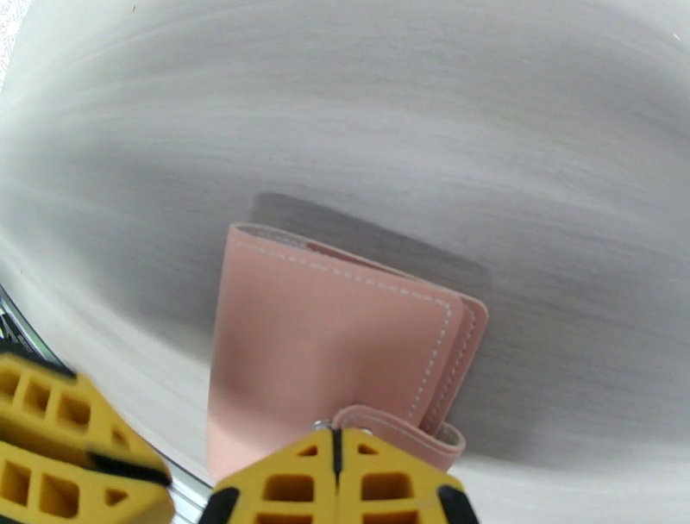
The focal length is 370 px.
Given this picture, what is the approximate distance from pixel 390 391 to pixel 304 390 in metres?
0.026

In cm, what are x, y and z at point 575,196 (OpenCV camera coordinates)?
(6.3, -1.9, 8.2)

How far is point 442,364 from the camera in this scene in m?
0.091

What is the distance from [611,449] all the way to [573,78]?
119 millimetres

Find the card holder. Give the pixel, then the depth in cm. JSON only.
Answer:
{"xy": [319, 345], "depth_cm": 9.9}

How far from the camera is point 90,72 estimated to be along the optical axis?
0.503 ft

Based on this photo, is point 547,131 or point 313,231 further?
point 313,231

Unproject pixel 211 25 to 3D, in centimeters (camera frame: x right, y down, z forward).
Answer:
(-5.5, -10.0, 11.6)

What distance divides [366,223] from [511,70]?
0.064 metres

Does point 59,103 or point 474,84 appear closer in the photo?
point 474,84

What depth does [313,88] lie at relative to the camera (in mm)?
105

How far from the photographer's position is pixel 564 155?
8.1 centimetres

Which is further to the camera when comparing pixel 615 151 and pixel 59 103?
pixel 59 103

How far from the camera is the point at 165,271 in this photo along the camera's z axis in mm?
141

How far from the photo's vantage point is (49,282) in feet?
0.650

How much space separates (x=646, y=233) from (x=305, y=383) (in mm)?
111

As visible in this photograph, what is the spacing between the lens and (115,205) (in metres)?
0.150

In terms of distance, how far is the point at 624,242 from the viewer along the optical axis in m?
0.077
